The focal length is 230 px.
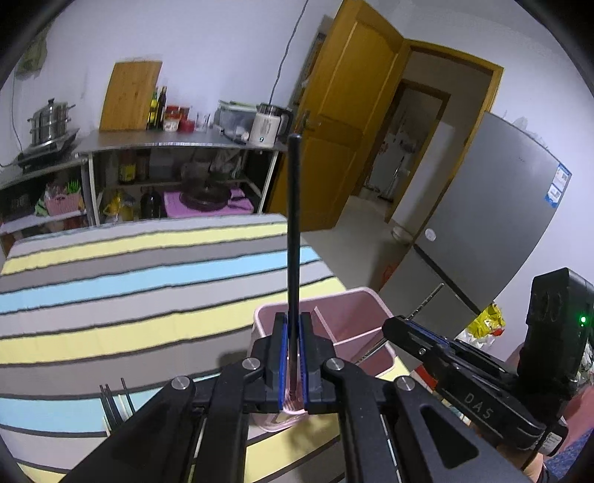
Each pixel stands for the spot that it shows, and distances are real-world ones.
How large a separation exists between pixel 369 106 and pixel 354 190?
184.9 cm

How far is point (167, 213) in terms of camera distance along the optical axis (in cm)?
110.5

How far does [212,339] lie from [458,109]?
3116mm

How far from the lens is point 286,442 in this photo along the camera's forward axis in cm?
21.3

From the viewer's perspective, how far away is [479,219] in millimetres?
719

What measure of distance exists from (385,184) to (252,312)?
390.4cm

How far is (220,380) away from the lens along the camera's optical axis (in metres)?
0.069

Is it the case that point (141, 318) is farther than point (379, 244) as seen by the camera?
No

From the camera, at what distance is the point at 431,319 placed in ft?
3.160

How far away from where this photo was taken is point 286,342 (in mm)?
97

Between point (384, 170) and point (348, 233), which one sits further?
point (384, 170)

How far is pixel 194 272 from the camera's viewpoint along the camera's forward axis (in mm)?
377

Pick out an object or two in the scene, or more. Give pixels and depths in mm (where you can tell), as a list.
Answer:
- pink plastic utensil caddy (356, 316): 272 mm
- black chopstick (294, 237)
- striped tablecloth (130, 290): 298 mm

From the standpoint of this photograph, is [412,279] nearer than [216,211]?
Yes

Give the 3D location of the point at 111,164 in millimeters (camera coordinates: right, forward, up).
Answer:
(-1038, 903, 544)

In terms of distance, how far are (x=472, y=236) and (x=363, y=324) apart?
0.863 metres

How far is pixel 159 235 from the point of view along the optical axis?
414 mm

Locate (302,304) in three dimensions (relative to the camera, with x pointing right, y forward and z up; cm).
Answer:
(0.9, 22.7, -4.6)
